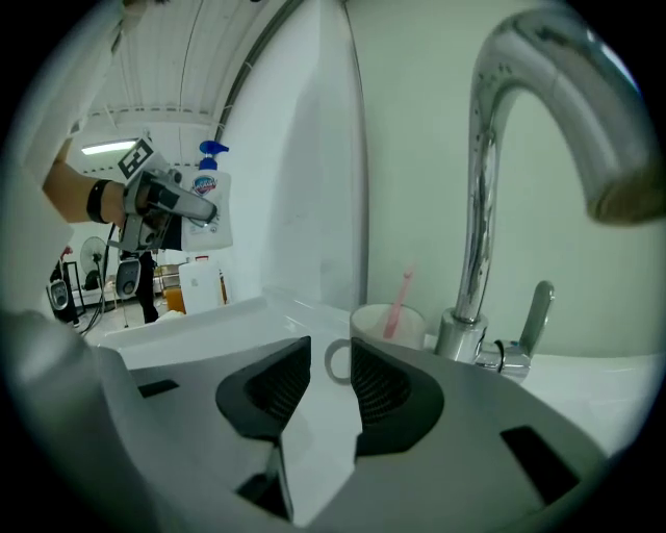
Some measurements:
(1) camera-to-spot at (216, 270) minus camera-to-spot at (440, 170), in meters?
Solution: It's 0.911 meters deeper.
(2) Does the gap between the lens and the spot at (396, 278) exceed 0.7 meters?
Solution: no
(3) Please give distance of the spot at (396, 278) from the spot at (216, 270). (Unit: meters)
Solution: About 1.400 meters.
(4) What's the depth to the spot at (368, 187), in meters?
Solution: 0.370 meters or so.
(5) distance the spot at (297, 327) and the spot at (440, 170)
(Unit: meters)
Solution: 0.476 meters
(6) how far the spot at (373, 189) from the spot at (401, 280)
(Unit: meters)
Solution: About 0.230 meters.
